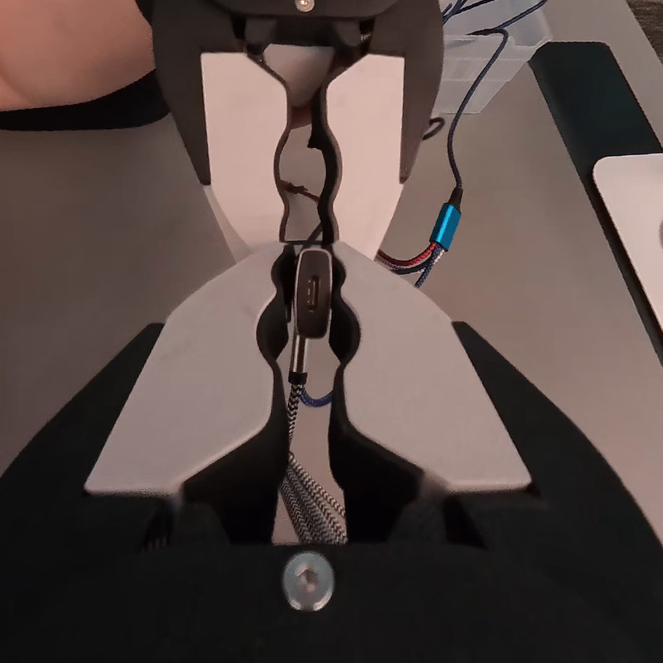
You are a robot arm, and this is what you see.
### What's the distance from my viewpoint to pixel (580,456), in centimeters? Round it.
7

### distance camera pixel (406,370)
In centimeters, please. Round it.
9

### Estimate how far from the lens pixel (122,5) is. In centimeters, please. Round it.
23

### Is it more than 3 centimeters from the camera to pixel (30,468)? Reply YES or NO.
YES

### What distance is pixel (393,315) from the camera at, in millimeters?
98

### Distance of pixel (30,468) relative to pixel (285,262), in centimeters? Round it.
7

